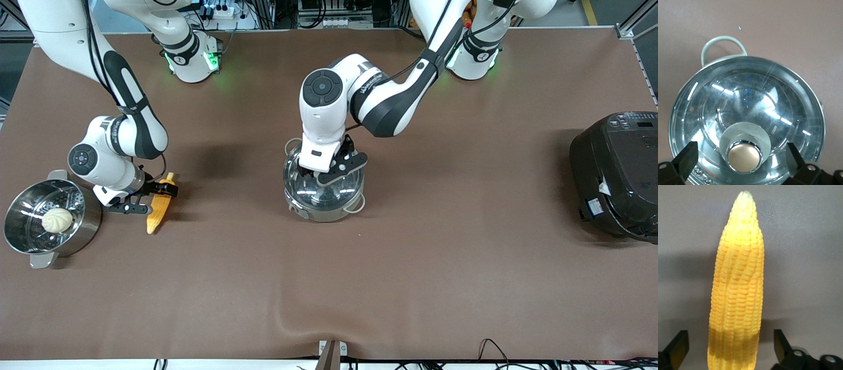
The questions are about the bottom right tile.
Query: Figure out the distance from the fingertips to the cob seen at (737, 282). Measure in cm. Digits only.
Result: 7.0
